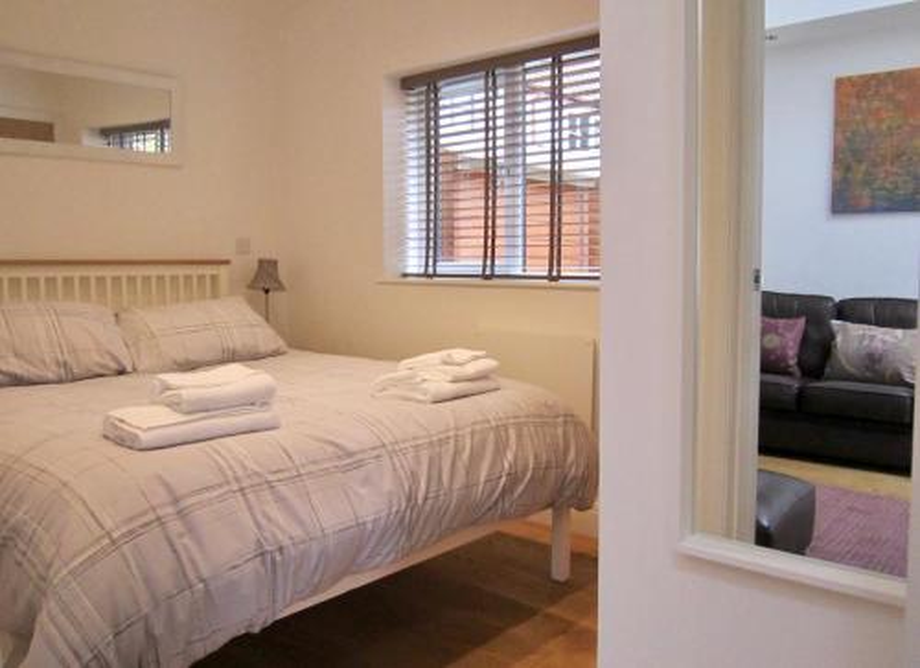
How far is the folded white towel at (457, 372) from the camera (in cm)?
247.9
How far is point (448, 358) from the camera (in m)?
2.54
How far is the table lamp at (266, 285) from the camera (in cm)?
398.8
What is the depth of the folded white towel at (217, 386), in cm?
199.8
